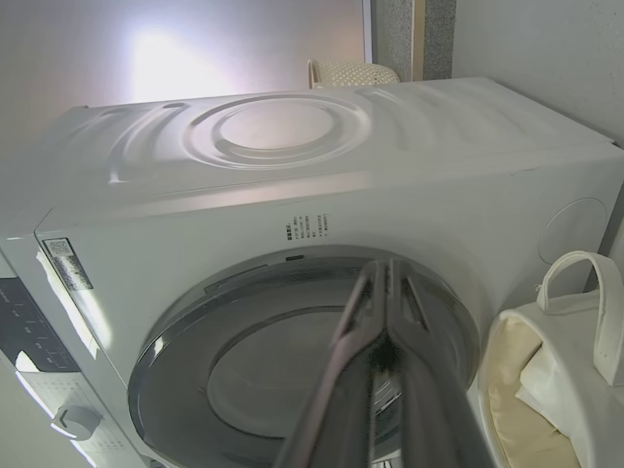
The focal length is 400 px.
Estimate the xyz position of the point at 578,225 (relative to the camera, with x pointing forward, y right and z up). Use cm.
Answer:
(46.6, 34.3, 1.0)

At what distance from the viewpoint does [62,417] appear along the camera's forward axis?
23.72 inches

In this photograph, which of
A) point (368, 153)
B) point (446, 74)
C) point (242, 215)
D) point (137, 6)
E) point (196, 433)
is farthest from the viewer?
point (137, 6)

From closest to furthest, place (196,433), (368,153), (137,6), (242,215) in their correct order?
(242,215) < (368,153) < (196,433) < (137,6)

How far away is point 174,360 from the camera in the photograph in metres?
0.500

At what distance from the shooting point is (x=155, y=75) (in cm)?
112.7

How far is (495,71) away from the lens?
0.714m

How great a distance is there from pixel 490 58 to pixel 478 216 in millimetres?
464

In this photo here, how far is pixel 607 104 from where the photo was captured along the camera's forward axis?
473 millimetres

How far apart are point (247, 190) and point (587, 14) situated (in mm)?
516

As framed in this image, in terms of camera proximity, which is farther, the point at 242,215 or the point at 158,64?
the point at 158,64

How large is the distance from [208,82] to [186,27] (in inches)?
5.64

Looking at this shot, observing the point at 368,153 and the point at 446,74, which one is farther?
the point at 446,74

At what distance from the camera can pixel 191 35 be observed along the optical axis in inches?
42.62

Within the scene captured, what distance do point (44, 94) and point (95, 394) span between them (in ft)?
2.976

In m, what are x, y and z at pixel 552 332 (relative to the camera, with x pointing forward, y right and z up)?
(0.402, 0.261, -0.110)

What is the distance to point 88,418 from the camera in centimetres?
57.4

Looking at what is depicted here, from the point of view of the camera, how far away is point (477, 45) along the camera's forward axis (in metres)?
0.764

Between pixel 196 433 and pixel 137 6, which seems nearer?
pixel 196 433

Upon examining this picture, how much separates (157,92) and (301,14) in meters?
0.443

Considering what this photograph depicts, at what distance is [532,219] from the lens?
45.0cm

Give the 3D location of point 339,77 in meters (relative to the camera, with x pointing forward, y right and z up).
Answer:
(0.908, 0.063, 0.363)

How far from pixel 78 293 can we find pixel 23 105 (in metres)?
0.941
